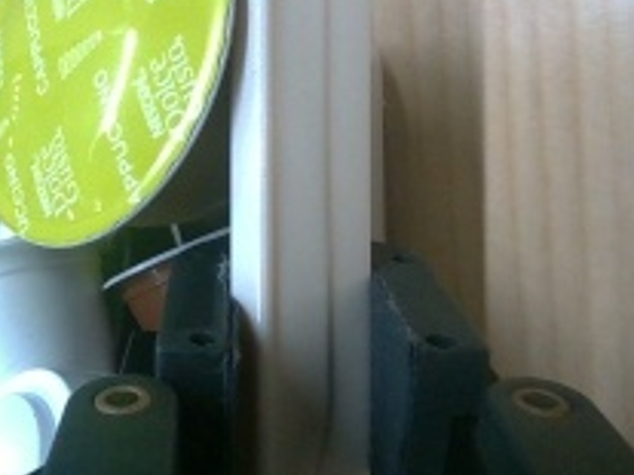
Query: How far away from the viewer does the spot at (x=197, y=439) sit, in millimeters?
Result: 73 millimeters.
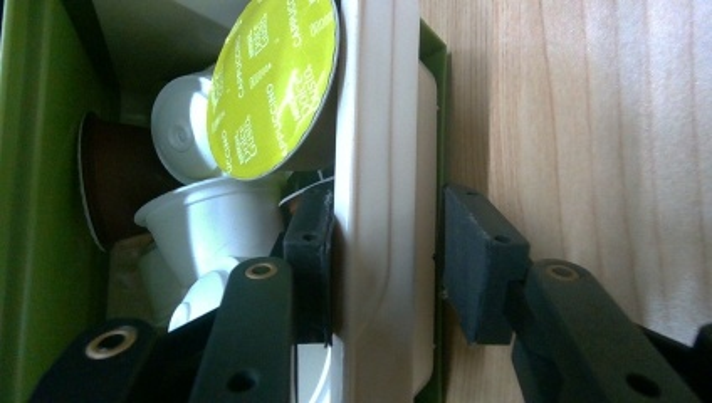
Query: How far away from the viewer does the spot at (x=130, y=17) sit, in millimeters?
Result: 123 millimeters.
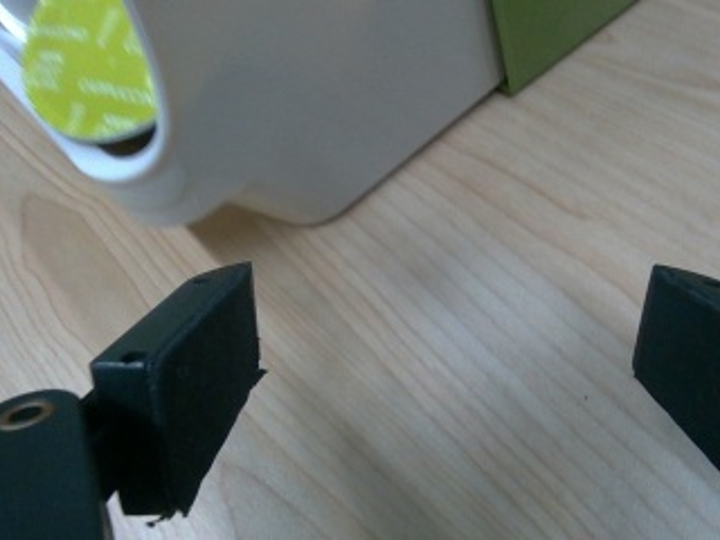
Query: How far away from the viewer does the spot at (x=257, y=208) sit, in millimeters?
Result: 143 millimeters.
